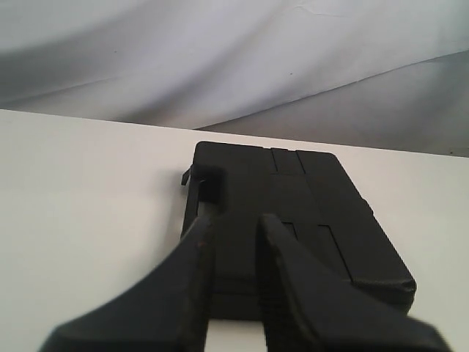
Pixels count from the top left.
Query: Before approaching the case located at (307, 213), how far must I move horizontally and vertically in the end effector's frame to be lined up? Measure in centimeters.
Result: 7.6 to the right and 11.4 down
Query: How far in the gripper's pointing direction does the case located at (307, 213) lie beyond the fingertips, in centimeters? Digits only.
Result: 23.3
